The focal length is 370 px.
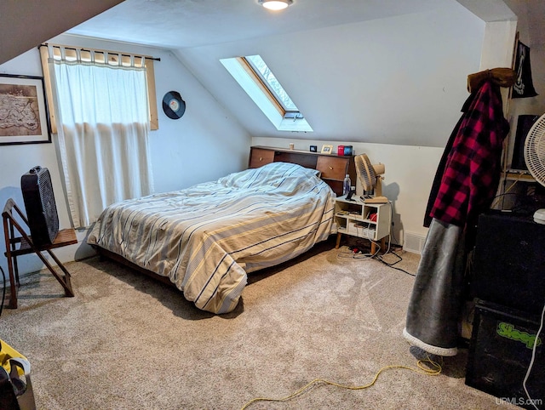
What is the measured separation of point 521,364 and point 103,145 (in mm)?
3649

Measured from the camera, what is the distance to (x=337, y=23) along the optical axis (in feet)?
9.26

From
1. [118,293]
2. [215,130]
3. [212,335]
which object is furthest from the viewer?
[215,130]

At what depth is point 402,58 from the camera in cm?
293

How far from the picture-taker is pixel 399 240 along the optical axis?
3.95m

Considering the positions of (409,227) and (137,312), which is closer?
(137,312)

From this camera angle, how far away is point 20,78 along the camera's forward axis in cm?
307

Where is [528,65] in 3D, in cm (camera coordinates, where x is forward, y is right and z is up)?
(227, 158, 87)

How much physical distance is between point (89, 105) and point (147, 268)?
170 centimetres

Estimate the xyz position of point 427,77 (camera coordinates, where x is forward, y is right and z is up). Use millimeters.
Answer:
(2994, 1265, 1037)

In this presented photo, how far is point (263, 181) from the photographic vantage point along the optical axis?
13.5ft

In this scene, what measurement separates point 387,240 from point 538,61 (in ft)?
6.71

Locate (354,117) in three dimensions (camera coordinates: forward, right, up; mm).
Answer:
(3824, 855, 908)

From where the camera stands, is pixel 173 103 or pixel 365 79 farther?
pixel 173 103

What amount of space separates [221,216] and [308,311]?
40.0 inches

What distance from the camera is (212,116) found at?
4.63m

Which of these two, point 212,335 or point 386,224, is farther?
point 386,224

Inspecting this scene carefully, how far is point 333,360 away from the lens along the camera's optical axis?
2.12m

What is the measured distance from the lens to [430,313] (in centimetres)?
199

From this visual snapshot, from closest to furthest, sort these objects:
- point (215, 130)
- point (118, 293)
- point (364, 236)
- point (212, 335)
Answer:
point (212, 335) → point (118, 293) → point (364, 236) → point (215, 130)

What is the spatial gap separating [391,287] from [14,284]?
2910mm

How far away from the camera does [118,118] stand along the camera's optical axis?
3662 millimetres

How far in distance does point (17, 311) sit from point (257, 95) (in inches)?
124
